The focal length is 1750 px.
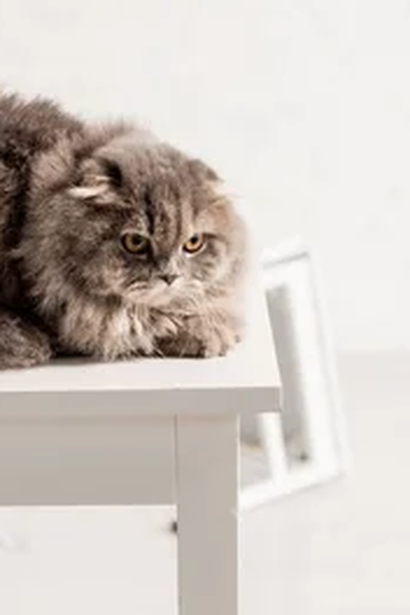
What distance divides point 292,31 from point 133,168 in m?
2.73

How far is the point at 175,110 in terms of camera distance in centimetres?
409

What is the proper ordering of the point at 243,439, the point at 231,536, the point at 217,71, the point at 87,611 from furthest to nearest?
the point at 217,71
the point at 243,439
the point at 87,611
the point at 231,536

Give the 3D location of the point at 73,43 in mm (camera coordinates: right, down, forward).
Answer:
(-302, -602, 4049)

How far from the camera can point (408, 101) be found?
13.4ft

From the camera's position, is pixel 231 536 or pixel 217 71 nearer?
pixel 231 536

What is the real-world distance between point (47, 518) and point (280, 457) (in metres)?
0.43

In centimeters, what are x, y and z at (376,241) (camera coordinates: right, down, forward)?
(40, -15, 414)

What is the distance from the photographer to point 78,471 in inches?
52.2

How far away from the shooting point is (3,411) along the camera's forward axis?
1.29 meters

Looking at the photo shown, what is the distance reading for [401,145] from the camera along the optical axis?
4.11 meters

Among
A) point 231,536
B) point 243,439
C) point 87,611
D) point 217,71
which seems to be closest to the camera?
point 231,536

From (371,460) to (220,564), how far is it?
79.2 inches

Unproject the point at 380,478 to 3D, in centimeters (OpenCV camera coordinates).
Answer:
(33, 32, 324)

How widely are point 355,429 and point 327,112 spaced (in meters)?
0.89

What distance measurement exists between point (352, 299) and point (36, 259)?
2.83 metres

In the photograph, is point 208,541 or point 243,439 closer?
point 208,541

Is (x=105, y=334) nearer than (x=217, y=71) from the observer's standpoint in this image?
Yes

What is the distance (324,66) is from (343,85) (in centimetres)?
6

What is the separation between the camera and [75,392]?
4.22 ft

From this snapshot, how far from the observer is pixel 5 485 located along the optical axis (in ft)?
4.37

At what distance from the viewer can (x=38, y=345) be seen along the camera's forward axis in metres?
1.35

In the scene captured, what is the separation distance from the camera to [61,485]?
1331 millimetres
